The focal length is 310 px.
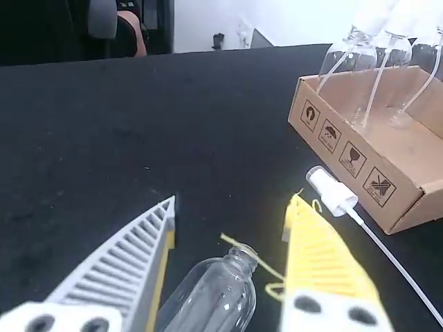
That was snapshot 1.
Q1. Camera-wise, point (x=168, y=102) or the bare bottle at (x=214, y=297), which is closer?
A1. bare bottle at (x=214, y=297)

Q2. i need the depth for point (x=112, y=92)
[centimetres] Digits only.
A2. 41.7

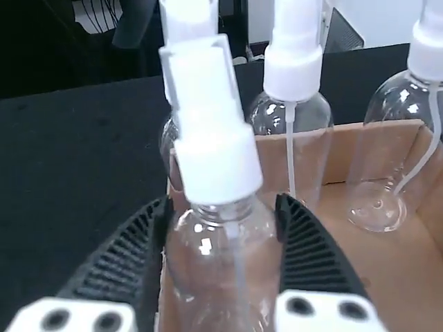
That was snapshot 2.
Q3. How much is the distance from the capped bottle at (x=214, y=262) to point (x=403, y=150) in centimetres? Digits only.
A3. 11.3

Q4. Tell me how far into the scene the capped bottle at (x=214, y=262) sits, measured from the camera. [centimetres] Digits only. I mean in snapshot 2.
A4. 10.7

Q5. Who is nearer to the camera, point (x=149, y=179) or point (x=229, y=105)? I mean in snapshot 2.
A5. point (x=229, y=105)

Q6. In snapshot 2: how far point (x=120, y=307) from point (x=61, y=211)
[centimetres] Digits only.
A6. 19.7

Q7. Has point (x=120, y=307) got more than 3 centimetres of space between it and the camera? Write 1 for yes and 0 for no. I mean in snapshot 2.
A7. 1

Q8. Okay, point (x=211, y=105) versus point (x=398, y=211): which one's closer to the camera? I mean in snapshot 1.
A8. point (x=398, y=211)

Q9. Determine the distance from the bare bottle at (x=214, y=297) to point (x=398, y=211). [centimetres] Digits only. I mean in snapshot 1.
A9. 15.1

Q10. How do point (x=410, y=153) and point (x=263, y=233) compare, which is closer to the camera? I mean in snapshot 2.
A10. point (x=263, y=233)

